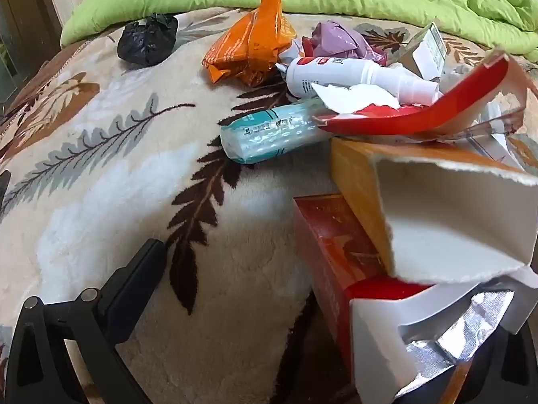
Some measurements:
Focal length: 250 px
Side to side, the width of the teal pack is about 2 centimeters.
In the comparison between the orange wrapper and the black bag ball, the closer to the camera is the orange wrapper.
Weighing the leaf-patterned blanket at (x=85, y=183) against the teal pack for camera distance, the nearer is the teal pack.
The 3D distance between the white bottle at (x=353, y=76) and the orange wrapper at (x=251, y=47) comes to 7 centimeters.
Judging from the image, the teal pack is about 4 centimeters long.
